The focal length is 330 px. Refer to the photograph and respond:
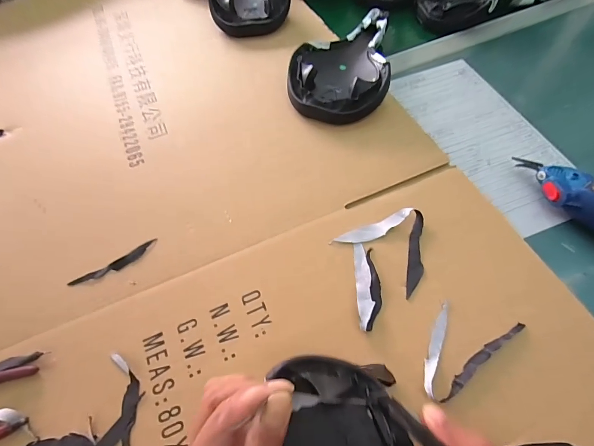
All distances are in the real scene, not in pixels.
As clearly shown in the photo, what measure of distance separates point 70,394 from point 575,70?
42.94 inches

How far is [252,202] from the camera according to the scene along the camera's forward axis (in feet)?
1.310

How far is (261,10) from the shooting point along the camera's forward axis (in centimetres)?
58.2

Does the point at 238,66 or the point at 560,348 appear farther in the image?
the point at 238,66

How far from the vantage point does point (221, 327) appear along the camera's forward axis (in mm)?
327

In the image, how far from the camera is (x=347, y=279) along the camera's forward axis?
1.122ft

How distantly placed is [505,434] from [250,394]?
0.226 meters

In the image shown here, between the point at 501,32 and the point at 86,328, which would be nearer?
the point at 86,328

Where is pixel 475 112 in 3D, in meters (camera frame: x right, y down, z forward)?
(0.254, -0.158, 0.469)

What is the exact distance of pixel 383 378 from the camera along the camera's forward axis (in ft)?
0.952

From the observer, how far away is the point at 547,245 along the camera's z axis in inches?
14.83

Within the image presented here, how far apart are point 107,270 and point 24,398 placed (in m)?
0.132

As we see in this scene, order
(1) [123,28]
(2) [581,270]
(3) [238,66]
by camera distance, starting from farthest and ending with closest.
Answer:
(1) [123,28] > (3) [238,66] > (2) [581,270]

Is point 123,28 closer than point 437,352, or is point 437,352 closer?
point 437,352

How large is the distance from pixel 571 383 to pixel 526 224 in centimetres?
17.2

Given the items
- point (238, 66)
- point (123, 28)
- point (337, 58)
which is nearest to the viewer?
point (337, 58)

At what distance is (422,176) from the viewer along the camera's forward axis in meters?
0.402

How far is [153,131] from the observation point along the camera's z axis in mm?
465

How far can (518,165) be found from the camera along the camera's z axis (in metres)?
0.407

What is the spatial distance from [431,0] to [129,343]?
2.336 feet

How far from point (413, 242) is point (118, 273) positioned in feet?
1.066

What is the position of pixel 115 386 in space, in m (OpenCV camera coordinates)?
(-0.166, 0.149, 0.301)

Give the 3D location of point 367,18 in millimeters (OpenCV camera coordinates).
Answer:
(116, -336, 540)
